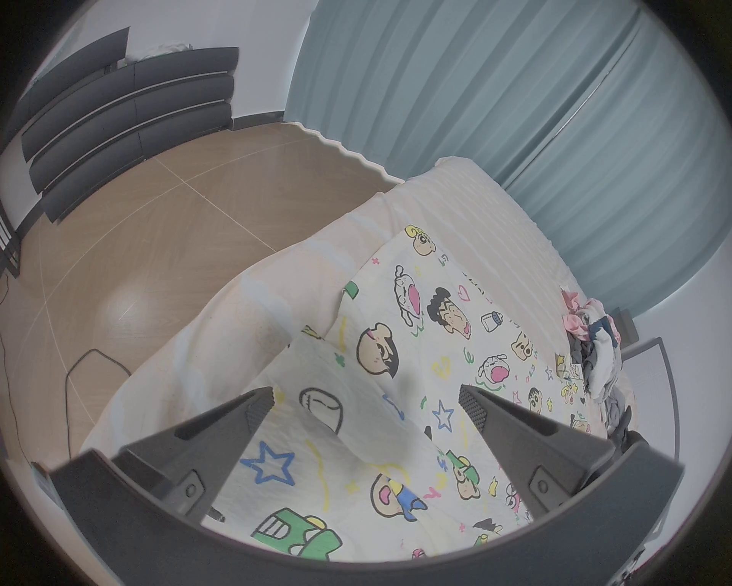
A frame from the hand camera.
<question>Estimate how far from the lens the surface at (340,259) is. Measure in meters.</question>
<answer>Somewhere near 0.190 meters.</answer>
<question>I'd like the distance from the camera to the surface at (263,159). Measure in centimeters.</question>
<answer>It's 89.1 centimeters away.</answer>
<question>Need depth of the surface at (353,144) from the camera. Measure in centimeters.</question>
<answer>Close to 122.4 centimeters.</answer>
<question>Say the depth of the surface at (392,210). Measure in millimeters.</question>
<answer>274 millimeters from the camera.</answer>
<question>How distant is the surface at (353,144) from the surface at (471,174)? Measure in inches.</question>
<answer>approx 38.4 inches</answer>
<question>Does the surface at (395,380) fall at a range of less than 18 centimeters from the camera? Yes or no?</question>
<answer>Yes</answer>
